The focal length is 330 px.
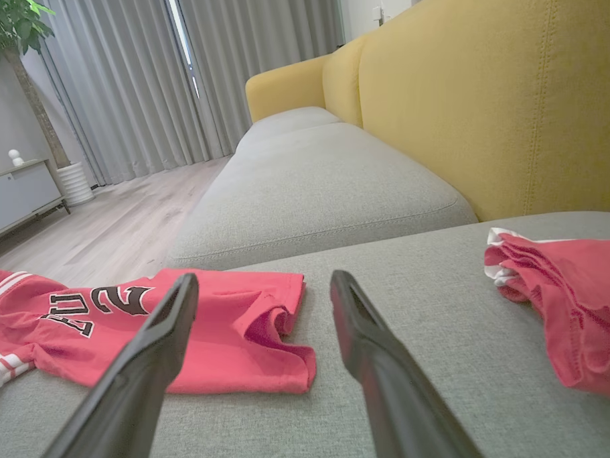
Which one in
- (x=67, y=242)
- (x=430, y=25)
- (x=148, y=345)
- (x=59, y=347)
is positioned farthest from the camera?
(x=67, y=242)

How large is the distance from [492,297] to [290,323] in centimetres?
15.9

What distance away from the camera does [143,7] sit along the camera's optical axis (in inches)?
118.98

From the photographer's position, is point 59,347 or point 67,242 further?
point 67,242

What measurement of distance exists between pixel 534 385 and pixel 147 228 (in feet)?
6.400

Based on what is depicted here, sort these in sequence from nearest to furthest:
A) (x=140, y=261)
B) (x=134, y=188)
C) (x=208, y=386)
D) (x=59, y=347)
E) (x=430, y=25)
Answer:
(x=208, y=386)
(x=59, y=347)
(x=430, y=25)
(x=140, y=261)
(x=134, y=188)

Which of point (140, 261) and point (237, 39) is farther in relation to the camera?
point (237, 39)

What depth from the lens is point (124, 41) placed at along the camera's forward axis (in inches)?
122.19

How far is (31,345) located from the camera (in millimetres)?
270

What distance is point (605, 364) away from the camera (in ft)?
0.518

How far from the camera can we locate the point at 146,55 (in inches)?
124.72

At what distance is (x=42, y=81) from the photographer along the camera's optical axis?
302.5 cm

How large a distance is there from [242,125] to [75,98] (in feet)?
5.782

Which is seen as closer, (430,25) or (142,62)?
(430,25)

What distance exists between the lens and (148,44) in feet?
10.290

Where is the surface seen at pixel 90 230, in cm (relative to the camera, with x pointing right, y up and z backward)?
(-142.2, -0.2, -203.0)

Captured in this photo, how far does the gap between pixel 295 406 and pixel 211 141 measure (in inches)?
141.83

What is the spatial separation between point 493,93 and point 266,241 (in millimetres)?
403

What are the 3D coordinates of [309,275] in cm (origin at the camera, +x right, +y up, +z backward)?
(0.4, -4.9, -34.7)

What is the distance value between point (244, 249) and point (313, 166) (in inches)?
13.00

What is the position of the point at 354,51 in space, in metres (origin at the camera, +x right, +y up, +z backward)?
(0.204, 0.753, -1.502)

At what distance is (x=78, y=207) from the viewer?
281.2 cm

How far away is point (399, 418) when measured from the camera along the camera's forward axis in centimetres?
6.7
